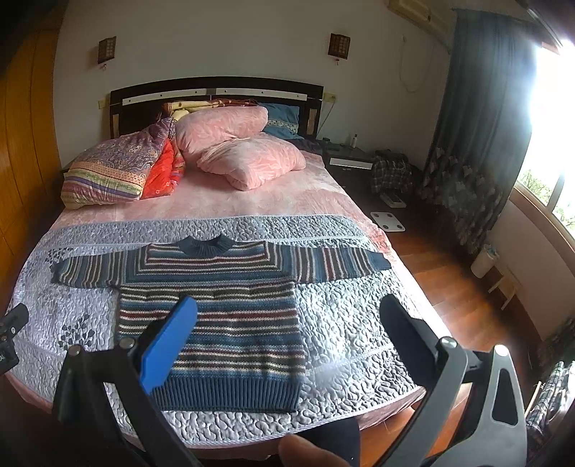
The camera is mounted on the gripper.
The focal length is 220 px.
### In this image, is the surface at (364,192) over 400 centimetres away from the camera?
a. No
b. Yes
a. No

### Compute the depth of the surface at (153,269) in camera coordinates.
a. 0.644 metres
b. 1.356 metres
a. 0.644 metres

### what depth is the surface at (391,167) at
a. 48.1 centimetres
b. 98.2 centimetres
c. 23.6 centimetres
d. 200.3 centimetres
d. 200.3 centimetres

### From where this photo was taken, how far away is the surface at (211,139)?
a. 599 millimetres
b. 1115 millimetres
b. 1115 millimetres

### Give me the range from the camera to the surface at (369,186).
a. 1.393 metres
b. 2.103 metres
b. 2.103 metres

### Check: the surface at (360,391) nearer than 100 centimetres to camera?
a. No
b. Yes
b. Yes

